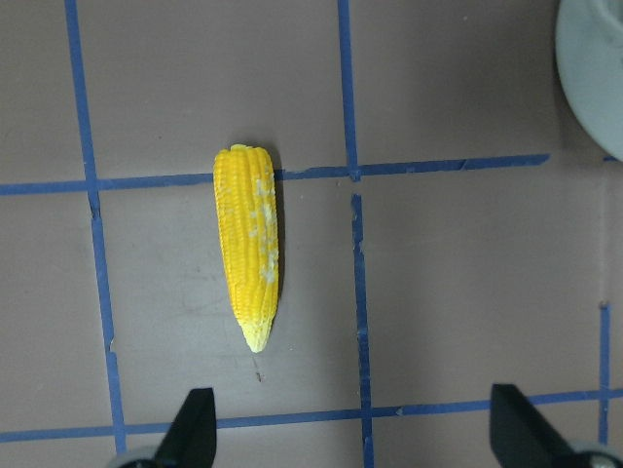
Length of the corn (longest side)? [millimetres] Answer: It comes to about 183 millimeters.
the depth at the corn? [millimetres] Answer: 369 millimeters, roughly.
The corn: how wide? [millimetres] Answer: roughly 48 millimeters
